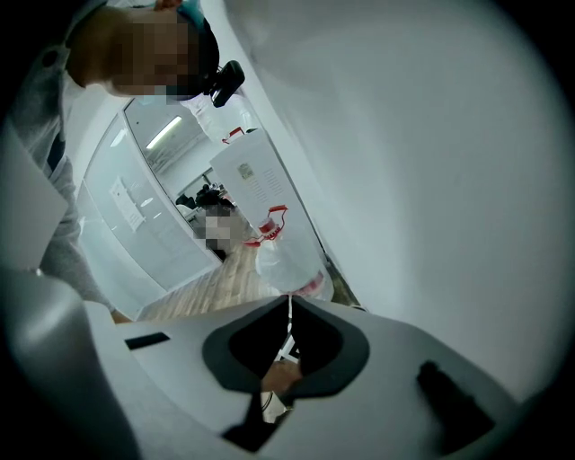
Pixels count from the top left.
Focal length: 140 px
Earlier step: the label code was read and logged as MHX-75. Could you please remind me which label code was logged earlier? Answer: The label code logged earlier was MHX-75.
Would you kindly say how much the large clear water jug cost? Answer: Sorry, the photo can't show its price.
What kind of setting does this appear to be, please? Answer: An indoor, office-like space.
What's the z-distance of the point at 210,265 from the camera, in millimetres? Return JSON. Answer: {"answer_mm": 1584}
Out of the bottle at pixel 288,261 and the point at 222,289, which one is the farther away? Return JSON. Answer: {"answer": "point at 222,289"}
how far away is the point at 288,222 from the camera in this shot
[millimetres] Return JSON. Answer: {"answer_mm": 690}
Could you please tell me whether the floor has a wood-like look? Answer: Yes, it does.
